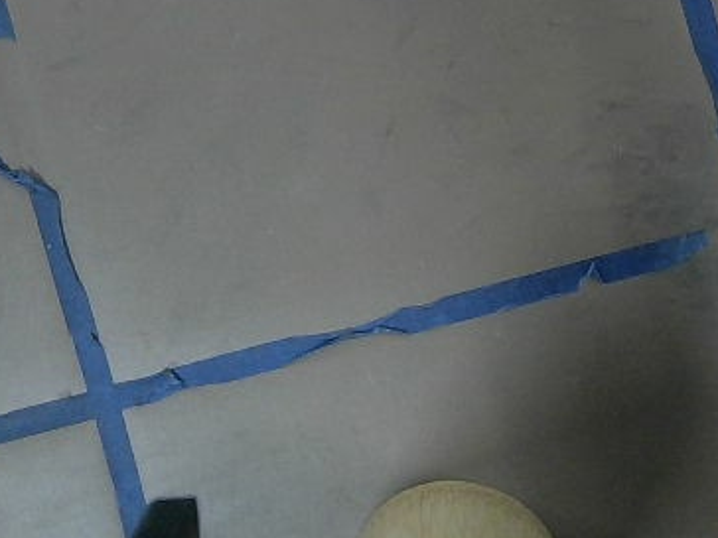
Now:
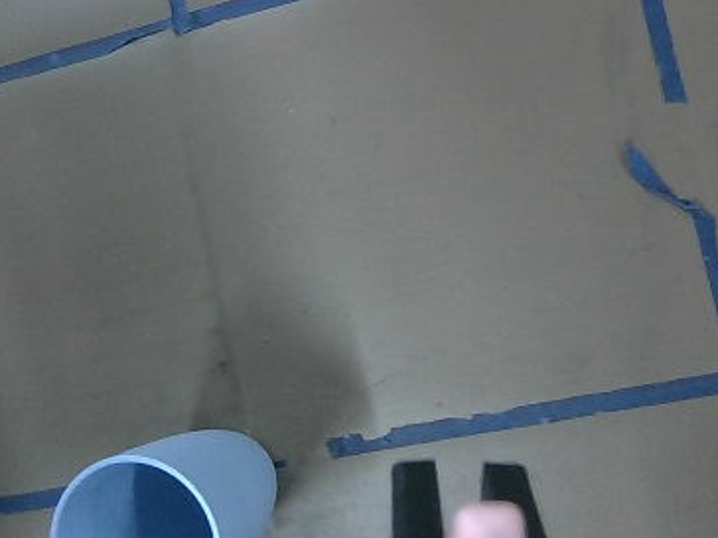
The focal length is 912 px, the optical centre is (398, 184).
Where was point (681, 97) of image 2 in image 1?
[7, 31]
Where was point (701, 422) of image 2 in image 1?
[52, 462]
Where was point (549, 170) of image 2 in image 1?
out of view
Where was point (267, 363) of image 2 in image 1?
out of view
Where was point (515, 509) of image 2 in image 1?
on the gripper
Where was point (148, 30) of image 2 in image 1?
out of view
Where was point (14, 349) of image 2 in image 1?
out of view
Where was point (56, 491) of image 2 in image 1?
out of view
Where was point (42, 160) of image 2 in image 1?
out of view
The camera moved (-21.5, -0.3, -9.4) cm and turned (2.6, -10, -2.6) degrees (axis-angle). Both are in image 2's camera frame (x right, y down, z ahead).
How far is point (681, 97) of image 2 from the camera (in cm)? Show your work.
Same point in image 1: (7, 31)
Lens distortion: small
Corrected for the turn = (7, 31) rotated by (-2.6, 10, 2.6) degrees = (192, 68)
Shift in x = 192 - 681 = -489 px
Pixels from centre = 192 - 398 = -206 px
Depth = (focal length × move right - pixels from centre × move ahead) / shift = (912 × (-21.5) - (-206) × (-9.4)) / (-489) = (-19608 - 1936.4) / (-489) = -21544.4 / (-489) = 44.1 cm
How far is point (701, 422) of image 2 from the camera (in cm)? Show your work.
Same point in image 1: (52, 462)
Lens distortion: small
Corrected for the turn = (52, 462) rotated by (-2.6, 10, 2.6) degrees = (208, 481)
Shift in x = 208 - 701 = -493 px
Pixels from centre = 208 - 398 = -190 px
Depth = (focal length × move right - pixels from centre × move ahead) / shift = (912 × (-21.5) - (-190) × (-9.4)) / (-493) = (-19608 - 1786) / (-493) = -21394 / (-493) = 43.4 cm
